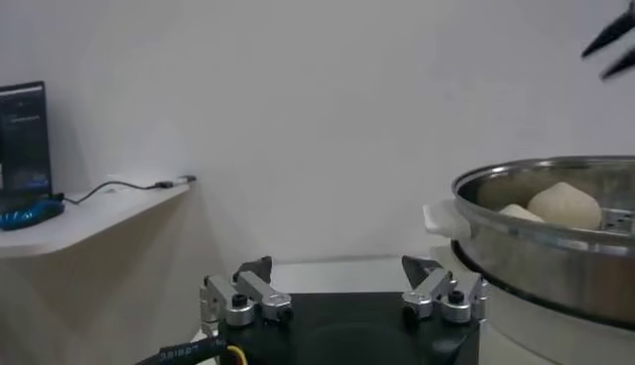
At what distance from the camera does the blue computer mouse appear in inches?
~19.5 inches

